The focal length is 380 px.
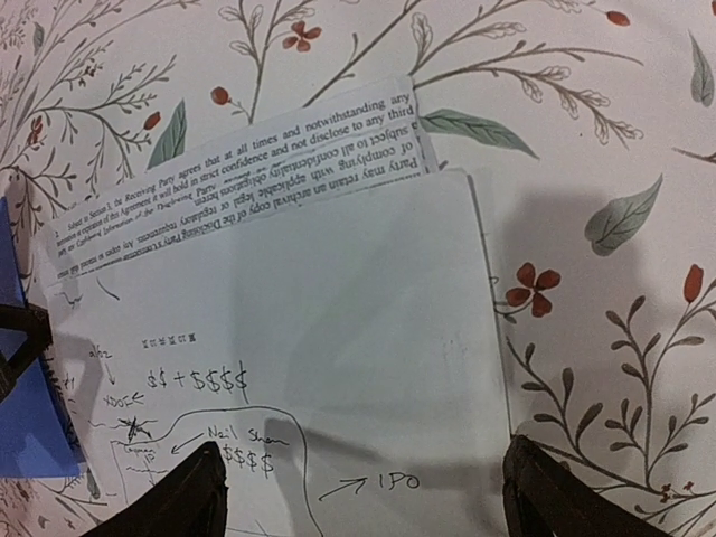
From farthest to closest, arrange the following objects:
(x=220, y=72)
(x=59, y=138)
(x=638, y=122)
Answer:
(x=59, y=138) > (x=220, y=72) > (x=638, y=122)

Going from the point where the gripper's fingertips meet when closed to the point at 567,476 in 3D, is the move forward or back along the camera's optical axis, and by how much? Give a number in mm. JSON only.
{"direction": "back", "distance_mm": 26}

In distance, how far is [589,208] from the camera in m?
0.09

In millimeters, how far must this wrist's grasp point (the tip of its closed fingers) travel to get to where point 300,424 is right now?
28

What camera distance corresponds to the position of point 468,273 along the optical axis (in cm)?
10.0

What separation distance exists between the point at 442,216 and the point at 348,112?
4.0 centimetres

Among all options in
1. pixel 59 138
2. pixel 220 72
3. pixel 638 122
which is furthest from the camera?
pixel 59 138

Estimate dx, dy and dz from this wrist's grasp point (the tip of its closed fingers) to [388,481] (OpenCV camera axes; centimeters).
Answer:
(0.8, 1.6, 1.5)

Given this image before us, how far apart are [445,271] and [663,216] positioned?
0.07m

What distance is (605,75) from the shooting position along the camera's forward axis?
0.09m

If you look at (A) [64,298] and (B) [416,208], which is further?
(A) [64,298]

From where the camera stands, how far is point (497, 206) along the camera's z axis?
97 millimetres

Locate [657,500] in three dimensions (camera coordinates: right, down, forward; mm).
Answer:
(106, 83, 89)

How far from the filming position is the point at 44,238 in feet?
0.46

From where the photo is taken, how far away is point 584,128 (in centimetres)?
8.9

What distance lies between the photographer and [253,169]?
111mm

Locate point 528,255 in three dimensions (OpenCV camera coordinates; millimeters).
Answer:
(45, -3, 96)

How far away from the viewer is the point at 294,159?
0.11 m

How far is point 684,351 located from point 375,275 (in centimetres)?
10.0

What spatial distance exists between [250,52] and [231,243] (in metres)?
0.06

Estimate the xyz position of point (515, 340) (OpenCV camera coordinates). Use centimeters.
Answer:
(4.3, 2.0, 9.8)

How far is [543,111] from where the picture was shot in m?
0.09

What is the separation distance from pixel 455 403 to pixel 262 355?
60 millimetres

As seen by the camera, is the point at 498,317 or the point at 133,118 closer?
the point at 498,317

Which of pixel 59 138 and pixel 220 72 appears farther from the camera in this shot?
pixel 59 138

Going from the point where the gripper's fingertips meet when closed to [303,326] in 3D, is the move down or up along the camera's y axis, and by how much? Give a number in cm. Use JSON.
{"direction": "up", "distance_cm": 3.5}

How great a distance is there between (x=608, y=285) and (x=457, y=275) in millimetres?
44
